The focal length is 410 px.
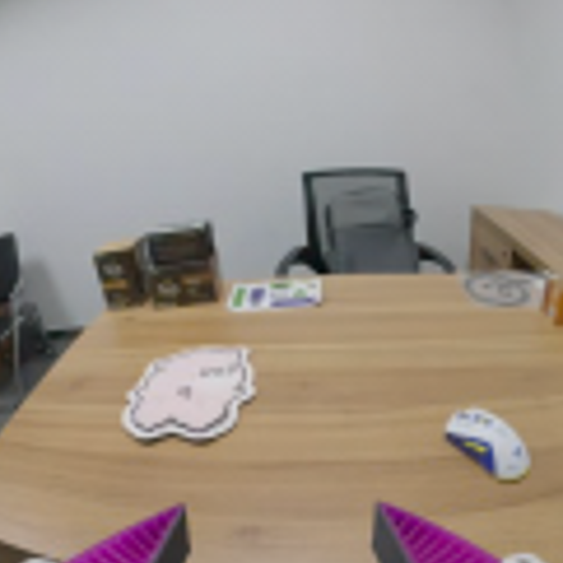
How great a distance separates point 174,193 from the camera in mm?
2014

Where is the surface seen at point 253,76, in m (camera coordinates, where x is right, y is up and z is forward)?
(-0.123, 0.985, 1.759)

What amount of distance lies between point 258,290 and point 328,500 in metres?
0.576

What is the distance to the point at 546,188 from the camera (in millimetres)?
1775

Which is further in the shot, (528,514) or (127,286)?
(127,286)

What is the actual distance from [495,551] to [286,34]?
199.4 cm

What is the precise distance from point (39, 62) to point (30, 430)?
7.068ft

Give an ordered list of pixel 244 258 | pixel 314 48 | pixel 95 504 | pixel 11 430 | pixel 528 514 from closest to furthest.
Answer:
pixel 528 514
pixel 95 504
pixel 11 430
pixel 314 48
pixel 244 258

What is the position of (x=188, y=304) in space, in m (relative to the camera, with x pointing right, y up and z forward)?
(-0.205, -0.048, 0.886)

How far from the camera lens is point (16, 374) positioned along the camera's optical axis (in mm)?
1909

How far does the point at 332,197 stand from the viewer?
1.602 metres

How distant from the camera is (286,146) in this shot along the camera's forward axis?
1.884 m

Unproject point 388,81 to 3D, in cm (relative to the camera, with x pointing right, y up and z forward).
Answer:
(49.6, 96.2, 170.4)

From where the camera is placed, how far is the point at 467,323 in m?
0.706

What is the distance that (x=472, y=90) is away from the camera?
65.29 inches

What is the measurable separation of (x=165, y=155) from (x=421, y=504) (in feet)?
6.393

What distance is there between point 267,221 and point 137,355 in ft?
4.611

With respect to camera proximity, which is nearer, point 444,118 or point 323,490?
point 323,490

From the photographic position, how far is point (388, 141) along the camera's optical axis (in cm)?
182.3

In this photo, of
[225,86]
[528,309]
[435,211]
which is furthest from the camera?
[435,211]

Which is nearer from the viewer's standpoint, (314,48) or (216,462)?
(216,462)

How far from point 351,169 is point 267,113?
1.748 ft

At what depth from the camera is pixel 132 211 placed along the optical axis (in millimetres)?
2067
